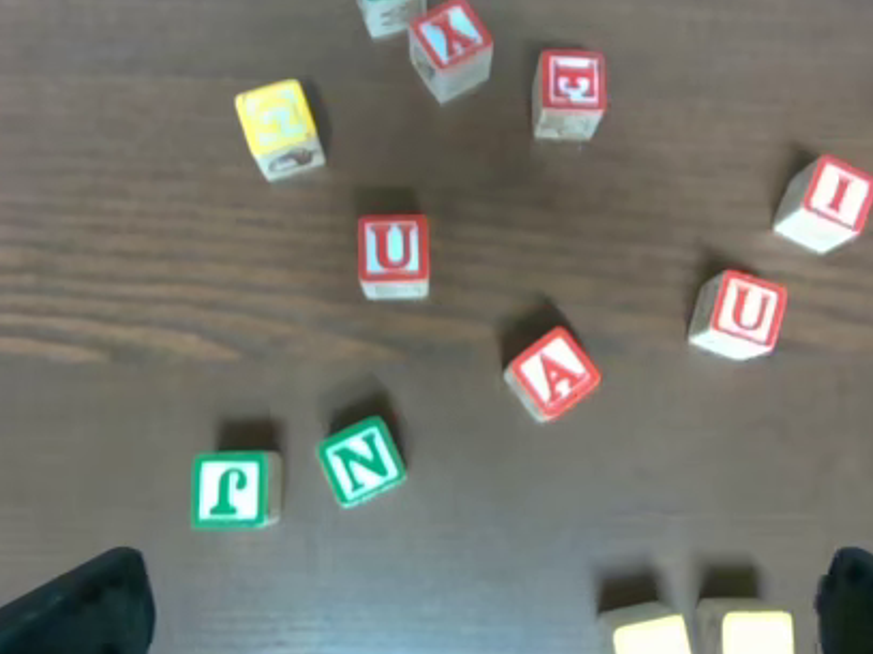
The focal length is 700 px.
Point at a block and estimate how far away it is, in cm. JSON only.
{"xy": [554, 372], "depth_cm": 30.1}
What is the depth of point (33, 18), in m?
0.34
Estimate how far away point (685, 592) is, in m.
0.32
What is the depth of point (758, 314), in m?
0.31
